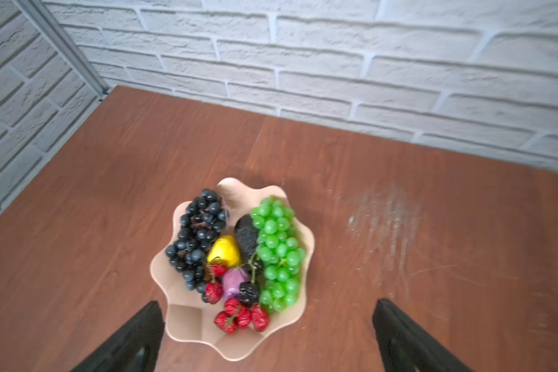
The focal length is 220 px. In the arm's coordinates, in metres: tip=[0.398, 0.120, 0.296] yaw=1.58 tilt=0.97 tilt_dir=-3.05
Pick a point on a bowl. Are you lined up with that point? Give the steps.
Bowl: pixel (186, 329)
Where the gripper would land, going straight down: (288, 313)
Gap right in the picture ≈ -0.145 m
Gap up in the picture ≈ -0.017 m
Picture right, in the arm's axes = (cos(yaw), sin(yaw)) = (cos(1.58), sin(1.58)) = (-0.009, 1.000)
Picture up, in the arm's axes = (-sin(yaw), cos(yaw)) = (-1.000, -0.009)
Move = gap right × picture right + gap up × picture up = -0.145 × (-0.009, 1.000) + (-0.017) × (-1.000, -0.009) = (0.018, -0.145) m
Goal = tip + move = (0.398, 0.120) + (0.018, -0.145) = (0.416, -0.025) m
Distance to move = √(0.018² + (-0.145)²) = 0.146 m
Lined up (within 0.02 m)? 0.146 ≥ 0.02, so no
